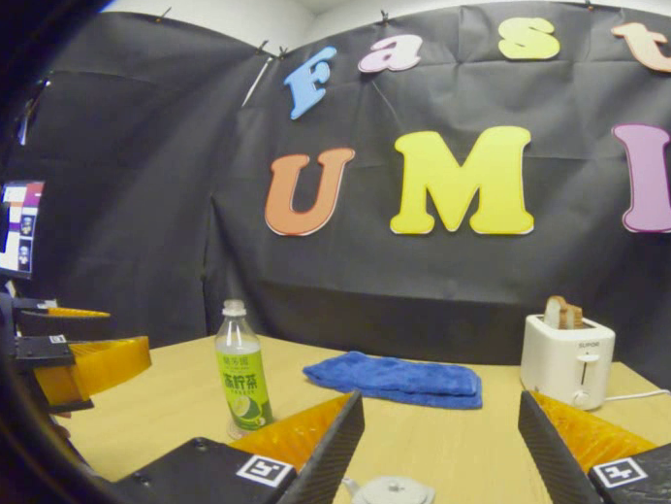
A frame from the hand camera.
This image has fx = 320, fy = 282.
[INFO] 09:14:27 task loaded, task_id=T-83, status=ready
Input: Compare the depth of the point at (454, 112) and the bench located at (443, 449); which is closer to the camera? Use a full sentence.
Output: Of the point at (454, 112) and the bench located at (443, 449), the one in front from the camera's view is the bench located at (443, 449).
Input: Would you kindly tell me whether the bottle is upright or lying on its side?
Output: The bottle is standing upright.
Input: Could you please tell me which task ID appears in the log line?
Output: T-83
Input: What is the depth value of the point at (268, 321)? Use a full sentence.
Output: Along the camera's viewing axis, the point at (268, 321) is 974 millimetres out.
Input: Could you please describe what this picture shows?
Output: A wide-angle view from a gripper shows a light wooden table with a bottled drink, a blue cloth and a white toaster holding bread, in front of a black backdrop decorated with colourful letters.
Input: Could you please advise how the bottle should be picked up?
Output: Grip it gently around the middle and keep it upright, so the plastic isn't crushed and nothing spills.
